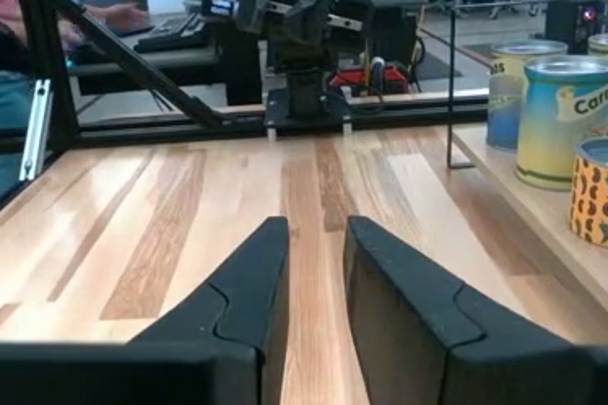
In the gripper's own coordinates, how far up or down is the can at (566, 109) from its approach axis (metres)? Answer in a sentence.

The up/down move of the end effector in its own frame that lines it up with the can at (566, 109) is 0.056 metres down.

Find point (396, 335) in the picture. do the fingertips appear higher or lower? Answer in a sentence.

In the picture, the fingertips appear higher than point (396, 335).

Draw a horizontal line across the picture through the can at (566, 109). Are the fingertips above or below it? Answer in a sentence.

In the picture, the fingertips are below the can at (566, 109).

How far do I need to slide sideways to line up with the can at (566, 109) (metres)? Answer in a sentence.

Laterally, the can at (566, 109) lies away from the gripper tips by 0.224 metres to the right.

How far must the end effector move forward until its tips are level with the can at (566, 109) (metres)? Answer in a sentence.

The approach-axis offset between the TCP and the can at (566, 109) is 0.303 metres.

